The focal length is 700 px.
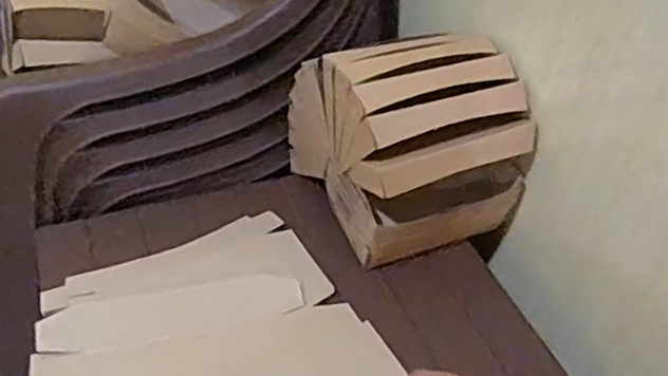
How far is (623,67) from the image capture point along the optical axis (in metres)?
0.610

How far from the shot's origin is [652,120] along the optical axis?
591 millimetres

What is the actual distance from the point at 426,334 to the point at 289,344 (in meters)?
0.132

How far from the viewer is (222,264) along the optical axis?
0.725 meters

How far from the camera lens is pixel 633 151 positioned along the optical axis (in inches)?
24.18

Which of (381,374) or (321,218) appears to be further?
(321,218)

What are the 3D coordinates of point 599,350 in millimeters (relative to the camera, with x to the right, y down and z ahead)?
(262, 160, 687)

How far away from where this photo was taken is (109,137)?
797 millimetres

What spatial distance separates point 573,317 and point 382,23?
0.428 m

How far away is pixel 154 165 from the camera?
82.7 cm

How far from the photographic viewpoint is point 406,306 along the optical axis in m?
0.688

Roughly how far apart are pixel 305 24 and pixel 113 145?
26.2cm

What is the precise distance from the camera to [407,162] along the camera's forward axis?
66.8 cm

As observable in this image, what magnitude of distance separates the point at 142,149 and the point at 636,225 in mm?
538

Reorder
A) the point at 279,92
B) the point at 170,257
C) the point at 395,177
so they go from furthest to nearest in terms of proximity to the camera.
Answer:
the point at 279,92
the point at 170,257
the point at 395,177

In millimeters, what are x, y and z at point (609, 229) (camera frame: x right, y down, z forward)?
(257, 39, 649)

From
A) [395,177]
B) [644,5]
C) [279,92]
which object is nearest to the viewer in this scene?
[644,5]

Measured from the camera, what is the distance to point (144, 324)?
0.662 m

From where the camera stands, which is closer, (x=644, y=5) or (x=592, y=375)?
(x=644, y=5)

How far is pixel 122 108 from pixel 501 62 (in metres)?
0.423

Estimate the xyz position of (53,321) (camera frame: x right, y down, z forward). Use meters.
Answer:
(-0.261, 0.124, 0.647)

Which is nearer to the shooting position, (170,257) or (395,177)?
(395,177)

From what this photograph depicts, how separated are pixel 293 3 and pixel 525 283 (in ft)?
1.348
